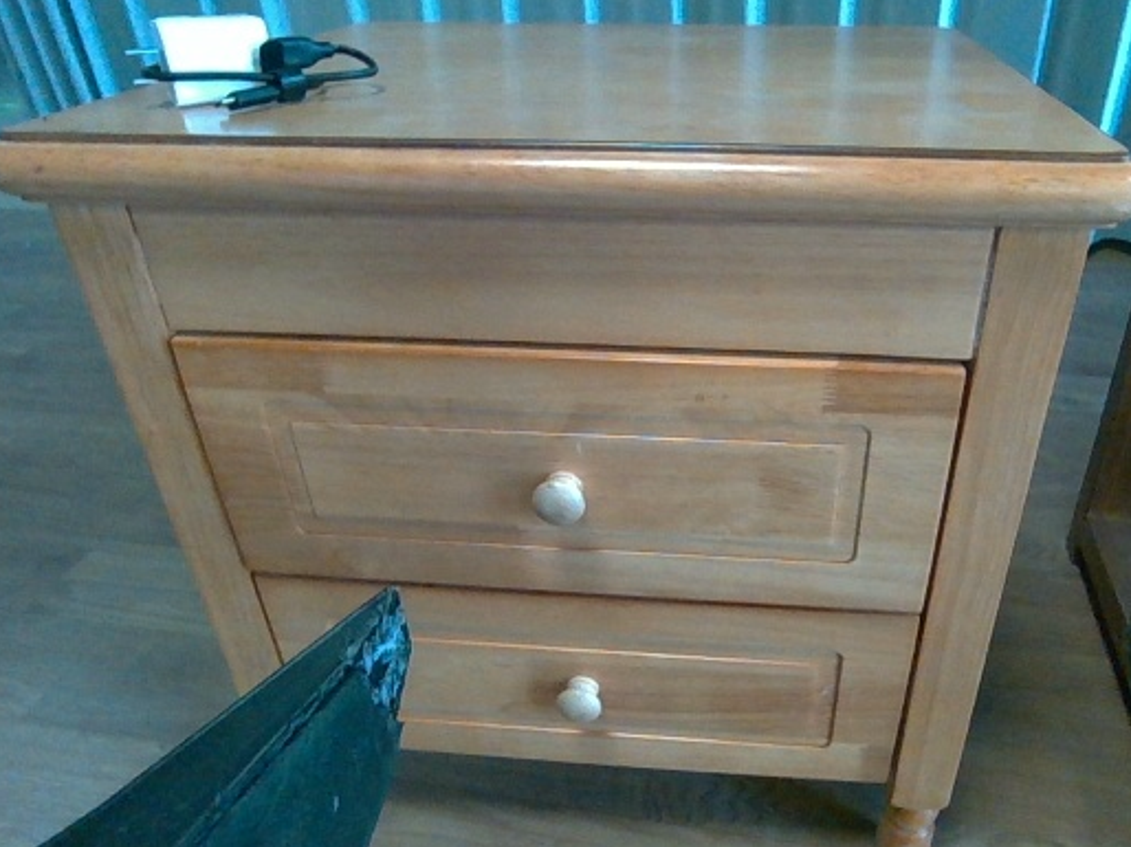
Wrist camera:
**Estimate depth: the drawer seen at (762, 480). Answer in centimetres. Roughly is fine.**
43 centimetres

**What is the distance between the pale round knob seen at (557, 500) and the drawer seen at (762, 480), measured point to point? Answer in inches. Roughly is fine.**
4 inches

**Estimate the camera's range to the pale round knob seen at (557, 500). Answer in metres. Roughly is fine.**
0.42 metres

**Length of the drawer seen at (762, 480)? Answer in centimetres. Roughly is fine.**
37 centimetres

